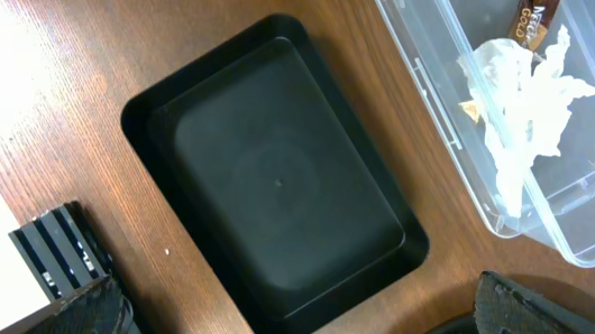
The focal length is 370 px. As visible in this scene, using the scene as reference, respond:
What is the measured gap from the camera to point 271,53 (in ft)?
1.185

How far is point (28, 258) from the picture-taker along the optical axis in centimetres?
34.5

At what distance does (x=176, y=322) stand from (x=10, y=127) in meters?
0.253

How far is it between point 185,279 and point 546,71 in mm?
408

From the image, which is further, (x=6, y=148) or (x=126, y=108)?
(x=6, y=148)

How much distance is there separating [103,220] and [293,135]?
0.682ft

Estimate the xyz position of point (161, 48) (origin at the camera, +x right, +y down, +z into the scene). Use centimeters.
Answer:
(-13.4, -11.6, 35.8)

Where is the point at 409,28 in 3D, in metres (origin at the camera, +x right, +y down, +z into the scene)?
(0.113, -0.140, 0.364)

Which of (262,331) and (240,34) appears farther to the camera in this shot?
(262,331)

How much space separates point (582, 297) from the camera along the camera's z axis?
396 mm

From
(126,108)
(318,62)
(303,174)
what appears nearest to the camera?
(126,108)

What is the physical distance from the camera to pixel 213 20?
1.177 ft

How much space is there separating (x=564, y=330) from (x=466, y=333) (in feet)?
1.187

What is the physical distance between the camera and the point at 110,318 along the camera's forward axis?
0.090m

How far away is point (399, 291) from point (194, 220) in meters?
0.226

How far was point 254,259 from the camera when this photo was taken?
1.227ft

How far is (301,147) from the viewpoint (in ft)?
1.210

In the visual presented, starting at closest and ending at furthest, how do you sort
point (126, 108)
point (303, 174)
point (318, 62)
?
point (126, 108) < point (318, 62) < point (303, 174)

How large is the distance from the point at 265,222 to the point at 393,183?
133 mm

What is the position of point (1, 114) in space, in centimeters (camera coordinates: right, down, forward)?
(-28.8, -5.1, 35.5)

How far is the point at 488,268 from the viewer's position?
389mm

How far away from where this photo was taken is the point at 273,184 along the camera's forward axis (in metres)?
0.370
